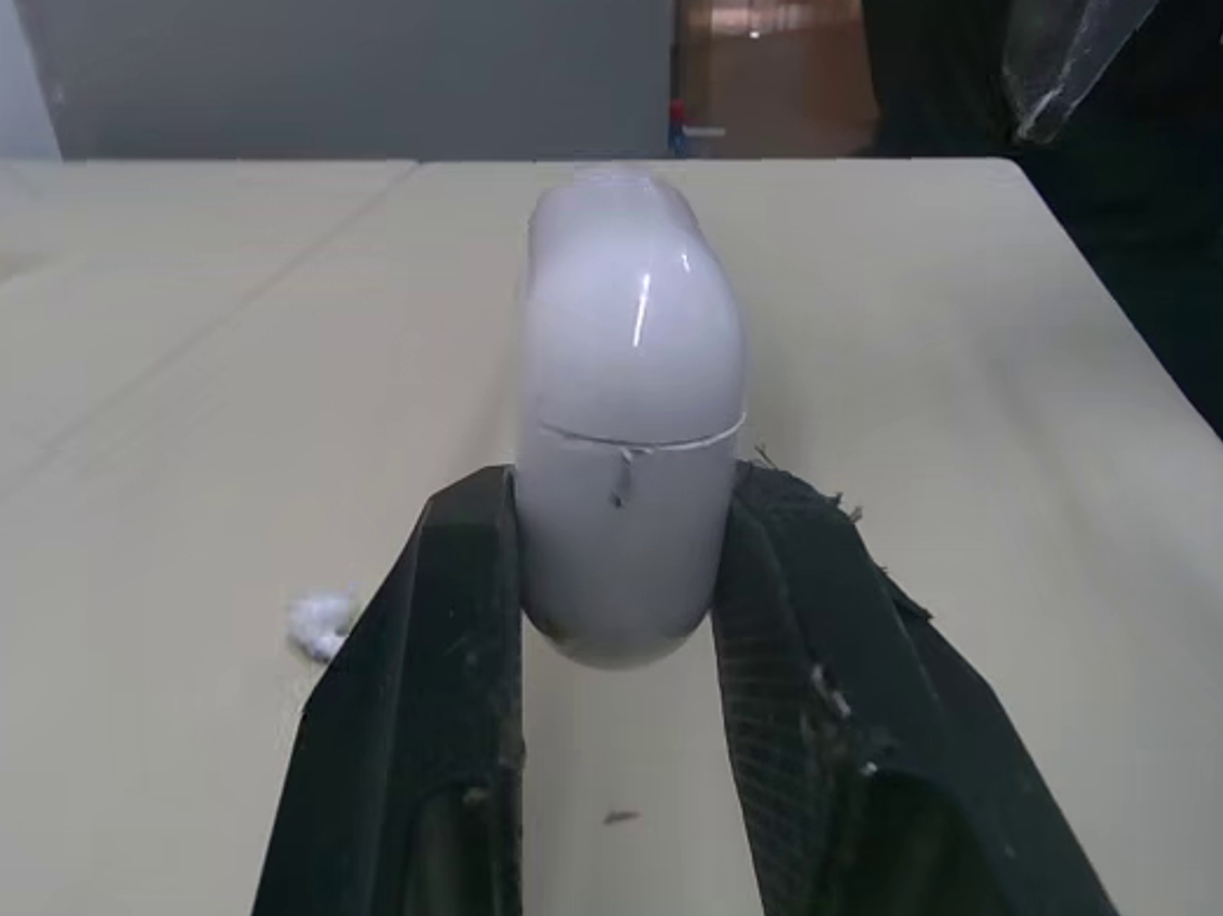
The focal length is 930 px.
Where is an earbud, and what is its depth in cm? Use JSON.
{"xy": [631, 390], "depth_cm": 7.6}
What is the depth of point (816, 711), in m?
0.063
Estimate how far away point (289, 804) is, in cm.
6.0
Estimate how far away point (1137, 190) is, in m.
0.864
